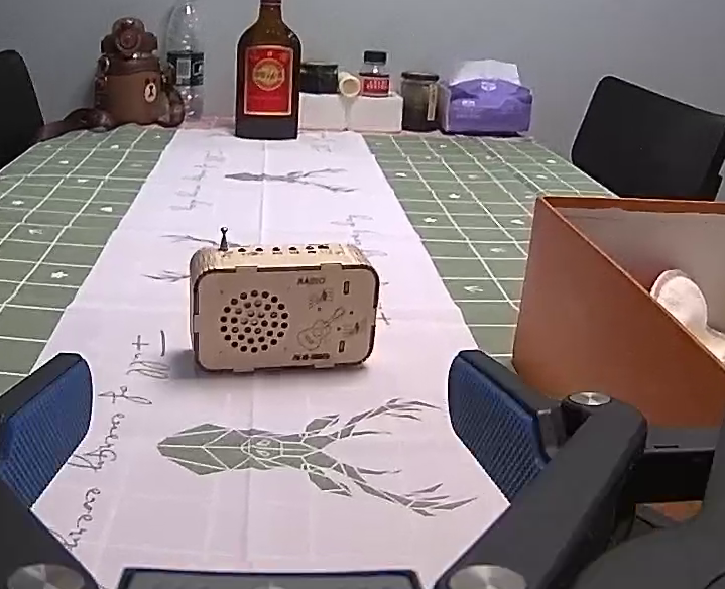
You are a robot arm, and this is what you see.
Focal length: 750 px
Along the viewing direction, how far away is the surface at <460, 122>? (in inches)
48.6 inches.

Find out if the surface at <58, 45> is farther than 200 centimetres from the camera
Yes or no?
No.

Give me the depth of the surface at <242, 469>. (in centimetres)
38.0 centimetres.

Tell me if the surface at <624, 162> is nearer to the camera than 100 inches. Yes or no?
Yes.

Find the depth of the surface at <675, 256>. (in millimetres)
498 millimetres.

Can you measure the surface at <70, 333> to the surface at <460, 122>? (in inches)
34.8 inches.

